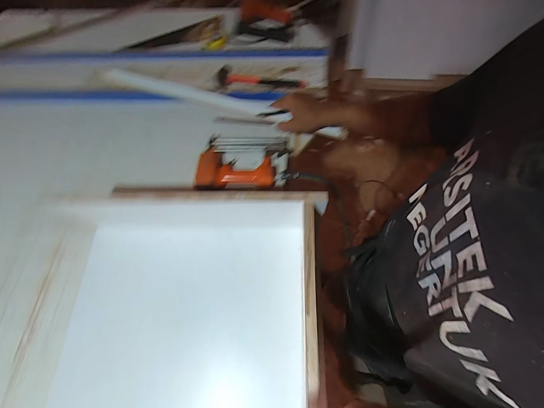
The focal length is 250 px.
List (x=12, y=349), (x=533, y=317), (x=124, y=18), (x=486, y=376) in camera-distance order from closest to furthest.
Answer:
(x=533, y=317) → (x=486, y=376) → (x=12, y=349) → (x=124, y=18)

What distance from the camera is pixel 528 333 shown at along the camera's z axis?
6.50 inches

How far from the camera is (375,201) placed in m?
1.442

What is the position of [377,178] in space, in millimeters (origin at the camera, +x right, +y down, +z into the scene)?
(630, -154, 1524)

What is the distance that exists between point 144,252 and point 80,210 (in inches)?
6.50

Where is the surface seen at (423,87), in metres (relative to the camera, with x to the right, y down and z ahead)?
(0.987, -0.764, 1.660)

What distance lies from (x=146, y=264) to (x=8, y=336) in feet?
1.046

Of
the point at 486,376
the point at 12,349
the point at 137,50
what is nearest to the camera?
the point at 486,376

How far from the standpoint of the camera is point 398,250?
355 millimetres

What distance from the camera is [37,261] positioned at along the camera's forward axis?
1.941 feet

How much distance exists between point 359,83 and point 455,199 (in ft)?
5.341

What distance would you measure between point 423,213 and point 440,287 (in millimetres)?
86

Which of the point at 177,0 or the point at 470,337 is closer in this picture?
the point at 470,337

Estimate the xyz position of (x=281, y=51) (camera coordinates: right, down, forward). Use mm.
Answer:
(30, -482, 804)

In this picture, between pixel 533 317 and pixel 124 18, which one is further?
pixel 124 18

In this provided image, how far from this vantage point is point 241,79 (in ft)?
2.475

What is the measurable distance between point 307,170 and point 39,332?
1.283 metres

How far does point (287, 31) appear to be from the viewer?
2.805ft

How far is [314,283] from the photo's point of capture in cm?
39.7

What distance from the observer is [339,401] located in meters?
1.148

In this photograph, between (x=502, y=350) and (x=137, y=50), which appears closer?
(x=502, y=350)

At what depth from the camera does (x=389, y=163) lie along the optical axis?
1.515 metres

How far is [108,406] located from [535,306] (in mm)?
828
